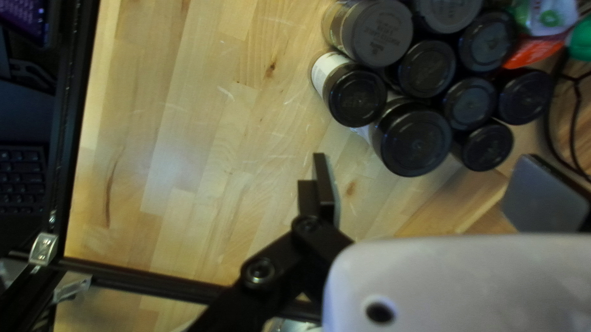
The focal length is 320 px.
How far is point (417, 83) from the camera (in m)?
0.235
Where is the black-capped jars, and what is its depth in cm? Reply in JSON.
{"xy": [412, 140], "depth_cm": 23.4}
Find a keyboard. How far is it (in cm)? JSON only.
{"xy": [22, 178], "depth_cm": 54.1}
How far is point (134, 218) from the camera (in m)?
0.386
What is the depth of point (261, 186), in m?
0.384
